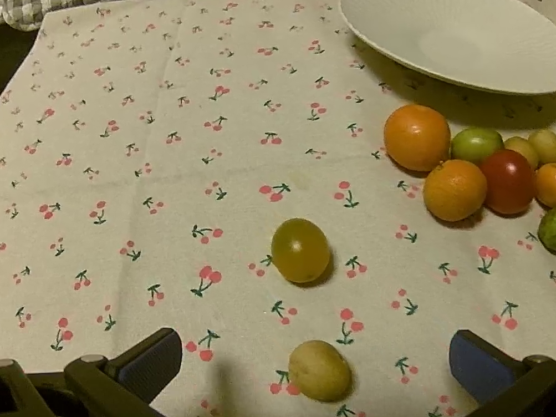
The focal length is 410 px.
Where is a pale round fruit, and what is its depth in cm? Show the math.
Position in the image: (319, 370)
Opposite edges: (288, 370), (350, 370)
Size in the image = 350 - 288 = 62 px
Physical size ≈ 2.6 cm
Depth = focal length × physical size / size in the image = 410 × 2.6 / 62 = 17.2 cm
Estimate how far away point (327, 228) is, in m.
0.226
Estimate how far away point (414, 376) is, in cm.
17.8
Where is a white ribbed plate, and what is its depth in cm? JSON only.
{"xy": [442, 26], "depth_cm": 34.6}
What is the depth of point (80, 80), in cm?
30.9
